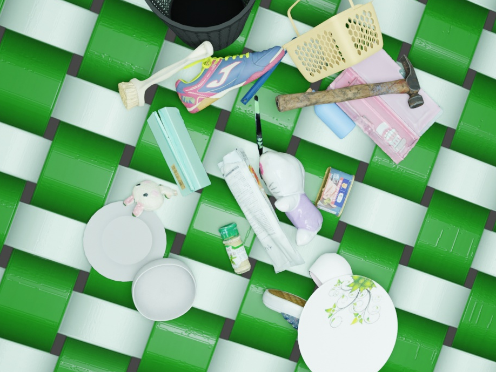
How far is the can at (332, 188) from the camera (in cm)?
110.0
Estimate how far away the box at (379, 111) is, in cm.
111.1
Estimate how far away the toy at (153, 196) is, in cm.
105.2
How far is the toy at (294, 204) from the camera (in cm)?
104.8
